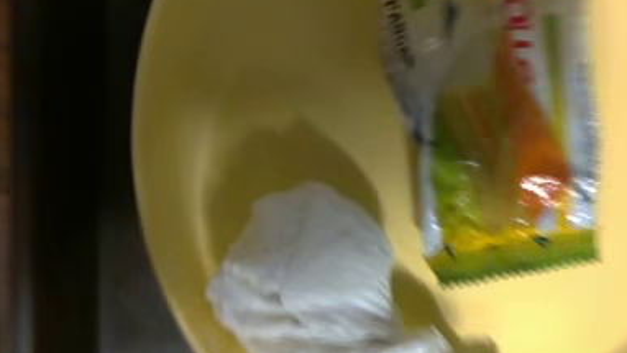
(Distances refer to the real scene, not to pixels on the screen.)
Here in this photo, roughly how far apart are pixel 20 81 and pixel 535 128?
0.122 metres

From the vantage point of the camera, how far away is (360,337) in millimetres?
125

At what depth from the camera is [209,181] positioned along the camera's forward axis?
132mm

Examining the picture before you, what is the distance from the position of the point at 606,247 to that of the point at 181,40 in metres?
0.134

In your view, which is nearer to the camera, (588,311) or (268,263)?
(268,263)

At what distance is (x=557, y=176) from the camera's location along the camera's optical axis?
136mm

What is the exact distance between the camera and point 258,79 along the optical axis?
0.135 metres

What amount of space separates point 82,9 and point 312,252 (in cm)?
7.6

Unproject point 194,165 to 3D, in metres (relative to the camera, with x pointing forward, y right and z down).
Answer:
(0.130, -0.027, -0.002)

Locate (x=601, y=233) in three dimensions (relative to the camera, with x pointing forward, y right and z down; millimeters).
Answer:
(154, 89, 17)

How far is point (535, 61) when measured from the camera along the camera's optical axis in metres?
0.127

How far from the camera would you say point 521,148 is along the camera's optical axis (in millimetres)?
132

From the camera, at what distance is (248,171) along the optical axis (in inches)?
5.36

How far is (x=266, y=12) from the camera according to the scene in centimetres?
13.4

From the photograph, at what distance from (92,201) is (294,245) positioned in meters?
0.051

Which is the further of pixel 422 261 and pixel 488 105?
pixel 422 261

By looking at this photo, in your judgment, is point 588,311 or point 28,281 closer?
point 28,281

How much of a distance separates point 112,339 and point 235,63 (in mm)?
76

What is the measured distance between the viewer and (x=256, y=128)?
0.136 metres

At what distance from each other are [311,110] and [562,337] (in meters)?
0.104

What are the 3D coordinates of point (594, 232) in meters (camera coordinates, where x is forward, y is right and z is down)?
(0.142, 0.080, 0.016)
